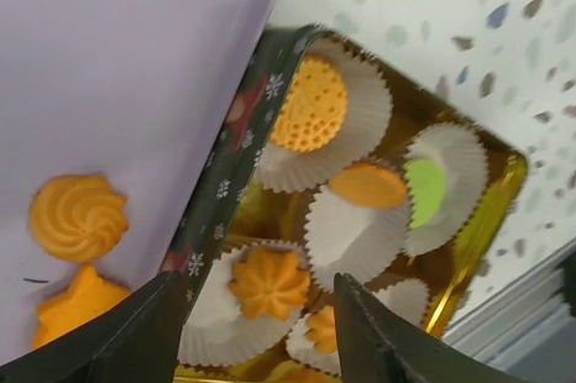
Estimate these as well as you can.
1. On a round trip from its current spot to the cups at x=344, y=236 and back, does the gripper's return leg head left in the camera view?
yes
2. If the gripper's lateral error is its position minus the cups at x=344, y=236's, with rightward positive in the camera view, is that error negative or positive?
negative
